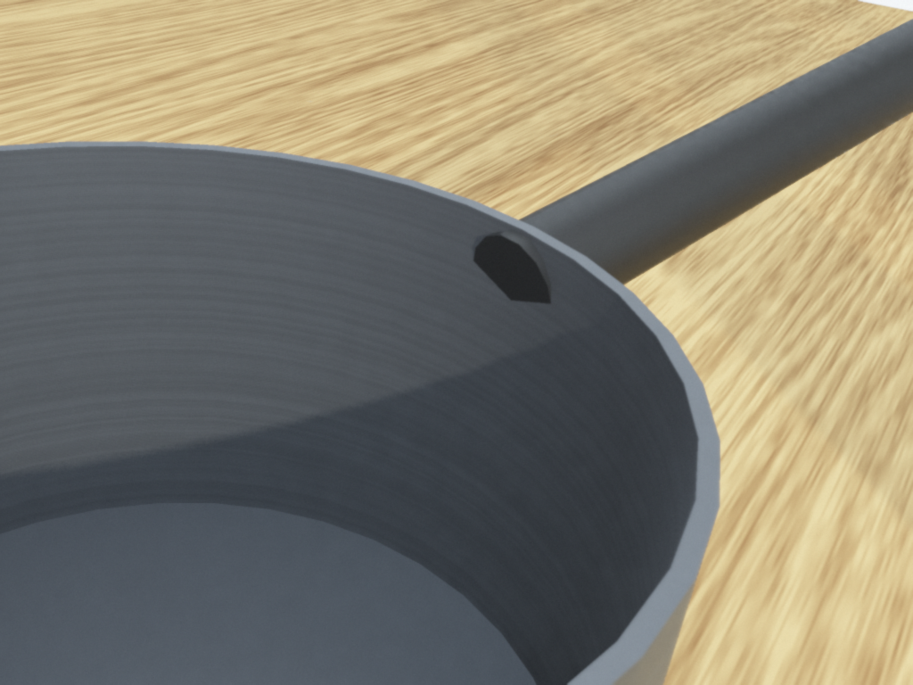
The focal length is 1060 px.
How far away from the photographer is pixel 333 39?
683mm

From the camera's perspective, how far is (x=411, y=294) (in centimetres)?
22.4

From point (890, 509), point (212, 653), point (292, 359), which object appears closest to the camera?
point (212, 653)

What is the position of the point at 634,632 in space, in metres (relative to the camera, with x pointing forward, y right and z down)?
(0.111, 0.019, 0.030)

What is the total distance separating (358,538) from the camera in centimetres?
25.7

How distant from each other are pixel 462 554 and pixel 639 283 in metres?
0.20

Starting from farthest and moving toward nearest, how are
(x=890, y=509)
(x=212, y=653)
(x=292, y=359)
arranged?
1. (x=890, y=509)
2. (x=292, y=359)
3. (x=212, y=653)

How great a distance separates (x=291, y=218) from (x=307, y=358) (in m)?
0.03

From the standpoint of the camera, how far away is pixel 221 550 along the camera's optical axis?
24.9 centimetres

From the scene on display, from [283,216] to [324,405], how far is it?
0.05 meters

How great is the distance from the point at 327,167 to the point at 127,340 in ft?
0.20

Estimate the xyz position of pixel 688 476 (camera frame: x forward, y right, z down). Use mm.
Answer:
(146, 32, 18)

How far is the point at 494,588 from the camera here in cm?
23.3

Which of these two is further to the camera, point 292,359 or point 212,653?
point 292,359

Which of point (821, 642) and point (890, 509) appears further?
point (890, 509)

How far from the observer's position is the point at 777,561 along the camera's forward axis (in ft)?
0.89

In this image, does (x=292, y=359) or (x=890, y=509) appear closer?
(x=292, y=359)

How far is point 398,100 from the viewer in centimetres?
58.3

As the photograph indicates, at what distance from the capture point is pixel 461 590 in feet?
0.80

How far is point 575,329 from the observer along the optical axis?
0.19 m

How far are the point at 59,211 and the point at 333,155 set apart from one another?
28.5cm

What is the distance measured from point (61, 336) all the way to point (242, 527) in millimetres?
63

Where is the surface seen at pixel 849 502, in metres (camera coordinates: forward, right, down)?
(0.298, 0.110, 0.045)
